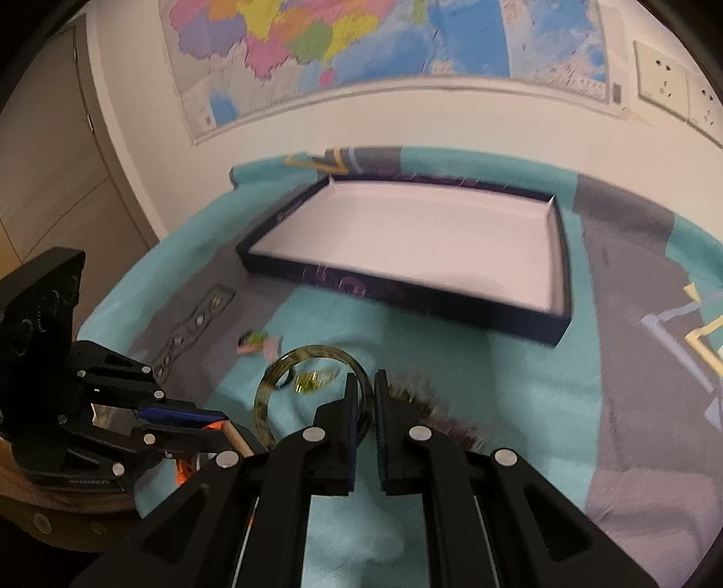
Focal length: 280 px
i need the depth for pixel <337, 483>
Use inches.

Approximately 2.6 in.

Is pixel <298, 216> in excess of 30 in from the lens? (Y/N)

N.

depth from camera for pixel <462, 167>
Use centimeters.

Approximately 32.4 cm.

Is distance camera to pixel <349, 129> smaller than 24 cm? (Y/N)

N.

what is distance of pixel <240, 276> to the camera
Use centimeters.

Approximately 27.6 cm.

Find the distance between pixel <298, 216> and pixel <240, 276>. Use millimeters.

Approximately 106 mm.

